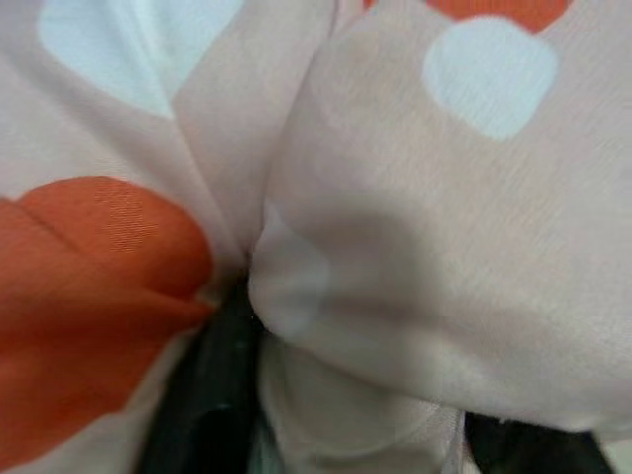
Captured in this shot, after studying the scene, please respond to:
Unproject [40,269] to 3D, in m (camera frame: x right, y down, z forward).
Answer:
(-0.046, 0.006, 0.066)

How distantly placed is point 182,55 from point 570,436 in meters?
0.090

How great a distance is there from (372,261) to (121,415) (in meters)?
0.051

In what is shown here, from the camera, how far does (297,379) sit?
0.073 meters

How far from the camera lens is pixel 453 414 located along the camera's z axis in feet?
0.220

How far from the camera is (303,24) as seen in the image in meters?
0.070

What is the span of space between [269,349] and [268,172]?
0.033 metres

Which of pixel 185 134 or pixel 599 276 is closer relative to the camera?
pixel 599 276

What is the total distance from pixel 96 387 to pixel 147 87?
0.056m

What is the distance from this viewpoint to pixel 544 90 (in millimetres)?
56

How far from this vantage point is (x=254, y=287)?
0.075 meters

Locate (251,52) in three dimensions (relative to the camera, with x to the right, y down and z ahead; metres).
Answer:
(-0.012, -0.032, 0.072)

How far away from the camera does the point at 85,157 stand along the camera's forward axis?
0.073 metres

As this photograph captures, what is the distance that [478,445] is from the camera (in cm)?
6.9

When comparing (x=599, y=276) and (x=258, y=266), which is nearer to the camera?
(x=599, y=276)

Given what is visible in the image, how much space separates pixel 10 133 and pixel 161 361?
0.160ft

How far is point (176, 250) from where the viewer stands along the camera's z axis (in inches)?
3.01

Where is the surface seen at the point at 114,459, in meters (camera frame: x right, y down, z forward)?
(-0.033, 0.037, 0.064)

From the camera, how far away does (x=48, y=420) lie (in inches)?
2.80

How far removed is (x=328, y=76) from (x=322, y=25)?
0.58 inches
